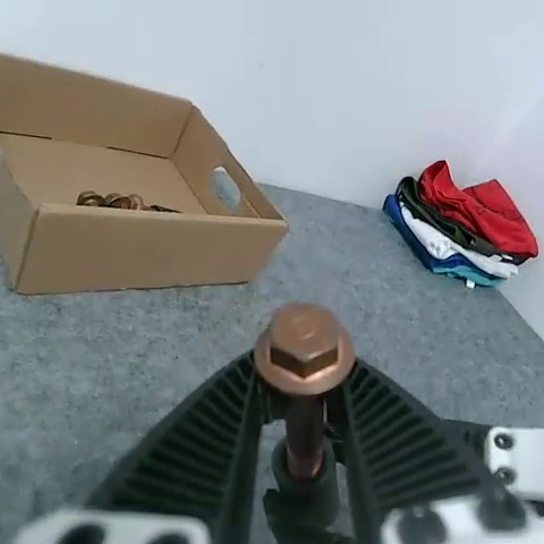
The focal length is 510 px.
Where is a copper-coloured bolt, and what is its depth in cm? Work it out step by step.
Position in the image: (303, 354)
Edges: (268, 328), (346, 376)
Apparent size = sqrt((346 - 268)^2 + (376 - 328)^2) = 92 px
Physical size ≈ 2.1 cm
Depth = focal length * physical size / apparent size = 510 * 2.1 / 92 = 11.6 cm
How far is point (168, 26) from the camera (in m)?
0.454
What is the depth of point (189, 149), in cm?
51.5
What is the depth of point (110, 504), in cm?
7.9
